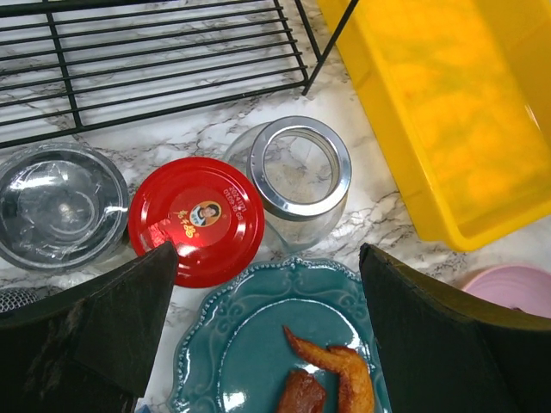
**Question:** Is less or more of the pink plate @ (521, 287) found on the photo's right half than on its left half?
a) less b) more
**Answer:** b)

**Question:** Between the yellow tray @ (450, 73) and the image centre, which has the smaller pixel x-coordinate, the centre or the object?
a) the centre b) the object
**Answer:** a)

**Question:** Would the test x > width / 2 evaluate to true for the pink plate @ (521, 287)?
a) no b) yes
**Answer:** b)

